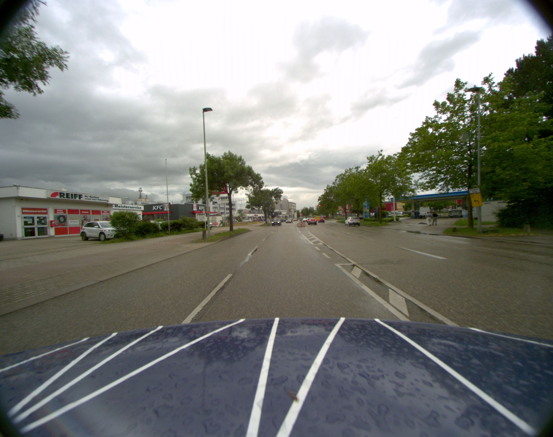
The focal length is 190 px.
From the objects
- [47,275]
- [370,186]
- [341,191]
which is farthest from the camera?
[341,191]

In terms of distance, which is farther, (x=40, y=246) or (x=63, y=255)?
(x=40, y=246)

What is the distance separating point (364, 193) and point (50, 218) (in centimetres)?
3670

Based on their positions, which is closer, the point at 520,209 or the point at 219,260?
the point at 219,260

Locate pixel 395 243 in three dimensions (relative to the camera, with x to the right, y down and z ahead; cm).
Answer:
(722, 140, 1188)

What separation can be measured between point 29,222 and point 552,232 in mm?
41908

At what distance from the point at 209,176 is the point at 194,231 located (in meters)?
10.4

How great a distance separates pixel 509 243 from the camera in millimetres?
10904

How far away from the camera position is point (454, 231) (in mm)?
15527

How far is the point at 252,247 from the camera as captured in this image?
11549 mm

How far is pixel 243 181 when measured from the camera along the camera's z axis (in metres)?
18.1

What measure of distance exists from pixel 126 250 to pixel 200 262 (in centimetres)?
643

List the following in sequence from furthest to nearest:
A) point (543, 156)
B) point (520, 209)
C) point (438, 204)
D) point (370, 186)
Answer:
point (438, 204)
point (370, 186)
point (520, 209)
point (543, 156)

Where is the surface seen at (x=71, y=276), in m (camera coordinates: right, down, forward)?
(-6.26, 1.68, 5.89)

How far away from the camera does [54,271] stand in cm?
645

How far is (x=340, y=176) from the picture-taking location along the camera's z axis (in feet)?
174

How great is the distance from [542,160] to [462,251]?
8717 mm

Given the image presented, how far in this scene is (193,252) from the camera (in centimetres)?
1045

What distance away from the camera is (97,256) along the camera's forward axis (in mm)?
9283

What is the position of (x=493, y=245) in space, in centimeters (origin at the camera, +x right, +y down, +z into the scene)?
(1188, 135, 1070)

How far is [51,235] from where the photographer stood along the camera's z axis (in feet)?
63.6

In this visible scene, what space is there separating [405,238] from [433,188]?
654cm

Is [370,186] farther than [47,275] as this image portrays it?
Yes
